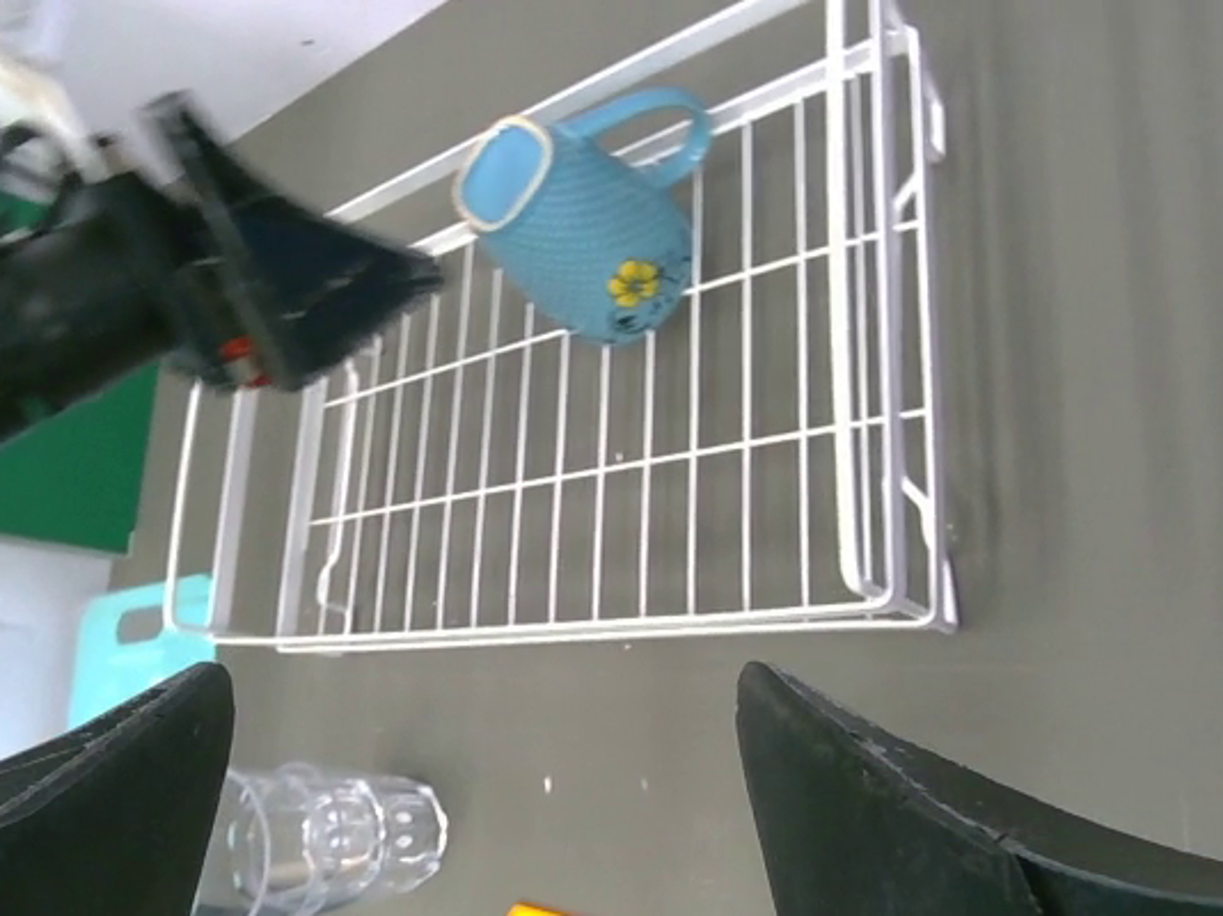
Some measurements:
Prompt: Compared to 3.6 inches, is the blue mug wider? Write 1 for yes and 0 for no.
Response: 1

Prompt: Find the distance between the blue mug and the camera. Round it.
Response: About 16 inches.

